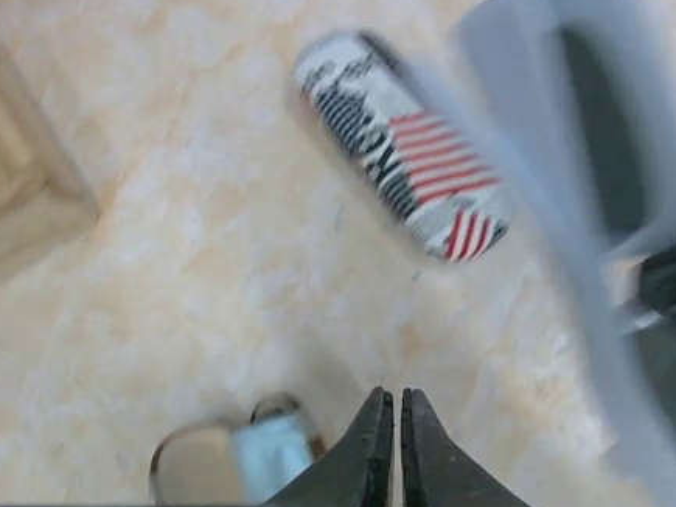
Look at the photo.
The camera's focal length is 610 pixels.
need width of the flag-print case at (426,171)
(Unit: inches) 2.1 in.
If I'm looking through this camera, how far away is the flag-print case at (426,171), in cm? 32.7 cm.
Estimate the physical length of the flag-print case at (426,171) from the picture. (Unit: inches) 6.1 in.
